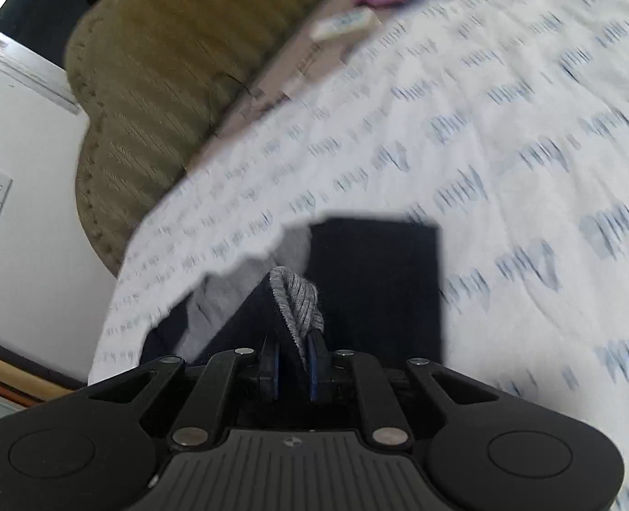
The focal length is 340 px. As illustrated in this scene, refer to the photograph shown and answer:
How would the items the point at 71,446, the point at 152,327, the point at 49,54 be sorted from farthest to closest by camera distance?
the point at 49,54 > the point at 152,327 > the point at 71,446

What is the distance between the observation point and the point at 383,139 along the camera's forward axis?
0.972ft

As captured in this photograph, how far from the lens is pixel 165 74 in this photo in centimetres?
82.3

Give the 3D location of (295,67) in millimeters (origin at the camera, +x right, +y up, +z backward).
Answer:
(-40, 445, -713)

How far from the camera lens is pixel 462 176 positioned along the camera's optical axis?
219 millimetres

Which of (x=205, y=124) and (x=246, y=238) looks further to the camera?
(x=205, y=124)

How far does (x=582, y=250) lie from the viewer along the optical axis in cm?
13.9

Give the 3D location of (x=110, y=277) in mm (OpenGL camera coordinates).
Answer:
(-682, -72, -986)

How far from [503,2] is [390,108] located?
193mm

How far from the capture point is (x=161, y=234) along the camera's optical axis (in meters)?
0.65

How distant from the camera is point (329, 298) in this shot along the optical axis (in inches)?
9.97

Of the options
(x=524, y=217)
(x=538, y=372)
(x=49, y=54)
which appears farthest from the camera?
(x=49, y=54)

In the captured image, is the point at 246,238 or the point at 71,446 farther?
the point at 246,238

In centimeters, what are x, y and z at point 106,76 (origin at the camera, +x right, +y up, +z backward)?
(-59.1, 52.3, -74.4)

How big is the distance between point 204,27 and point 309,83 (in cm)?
53.2

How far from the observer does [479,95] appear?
0.23 m

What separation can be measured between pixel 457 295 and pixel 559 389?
84mm

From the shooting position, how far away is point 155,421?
2.41 inches

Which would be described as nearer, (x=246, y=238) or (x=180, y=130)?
(x=246, y=238)

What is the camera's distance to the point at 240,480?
46 millimetres

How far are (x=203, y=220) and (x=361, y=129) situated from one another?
0.30 m

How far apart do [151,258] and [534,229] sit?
660mm

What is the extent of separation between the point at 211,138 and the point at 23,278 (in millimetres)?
806
